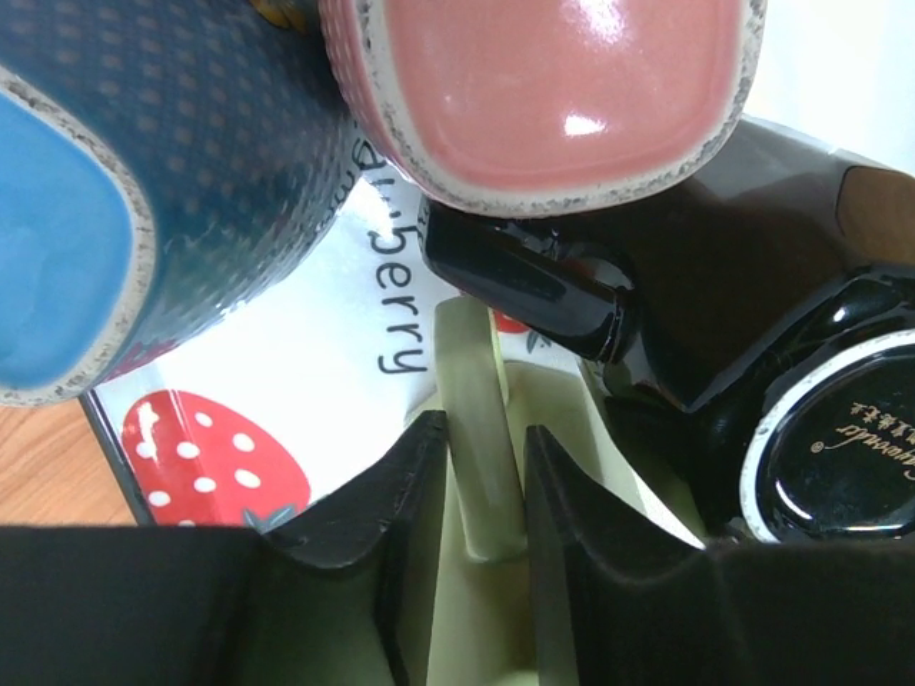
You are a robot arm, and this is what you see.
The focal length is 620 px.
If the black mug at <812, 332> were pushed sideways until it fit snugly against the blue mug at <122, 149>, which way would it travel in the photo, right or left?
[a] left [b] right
a
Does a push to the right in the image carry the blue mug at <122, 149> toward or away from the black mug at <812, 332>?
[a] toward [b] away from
a
